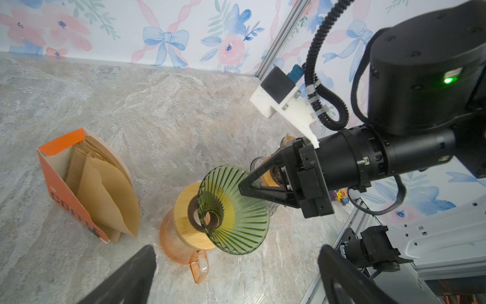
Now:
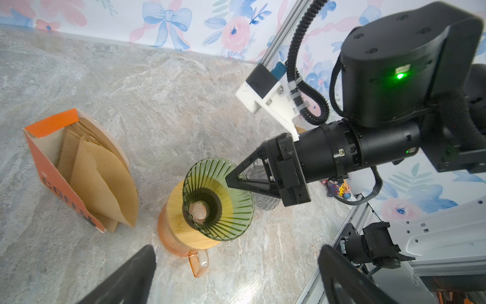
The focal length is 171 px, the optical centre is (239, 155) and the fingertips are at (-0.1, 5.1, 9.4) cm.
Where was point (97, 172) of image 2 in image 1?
[102, 185]
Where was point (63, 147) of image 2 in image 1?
[70, 164]
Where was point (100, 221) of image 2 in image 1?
[105, 231]
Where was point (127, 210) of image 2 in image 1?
[130, 220]
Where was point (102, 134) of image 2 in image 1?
[106, 150]
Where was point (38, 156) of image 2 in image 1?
[49, 173]
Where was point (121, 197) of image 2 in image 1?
[124, 208]
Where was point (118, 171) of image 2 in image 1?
[121, 184]
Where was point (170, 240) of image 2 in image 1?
[172, 248]
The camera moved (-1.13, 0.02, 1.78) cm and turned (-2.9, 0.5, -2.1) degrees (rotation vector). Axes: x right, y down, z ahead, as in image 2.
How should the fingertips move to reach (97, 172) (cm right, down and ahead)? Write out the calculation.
Match in image 1: (102, 185)
Lens distortion: small
With the camera's turn undone = (102, 185) rotated by (2.9, -0.5, 2.1) degrees = (100, 171)
Disparity in x = 100 - 97 = 3 px, too small to triangulate
Depth by eye ≈ 21.3 cm
Right of the camera ≈ -17.8 cm
Down from the camera ≈ 1.9 cm
Offset = (right, down, depth) - fingertips = (-17.8, 1.9, 21.3) - (-0.1, 5.1, 9.4) = (-17.7, -3.2, 11.9) cm
Between the fingers? no
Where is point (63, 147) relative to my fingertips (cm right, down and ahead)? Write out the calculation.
Match in image 1: (70, 164)
Lens distortion: small
With the camera's turn undone = (70, 164) rotated by (2.9, -0.5, 2.1) degrees = (67, 149)
Disparity in x = 67 - 63 = 4 px, too small to triangulate
Depth by eye ≈ 22.3 cm
Right of the camera ≈ -23.1 cm
Down from the camera ≈ -1.0 cm
Offset = (right, down, depth) - fingertips = (-23.1, -1.0, 22.3) - (-0.1, 5.1, 9.4) = (-23.0, -6.1, 12.9) cm
Between the fingers? no
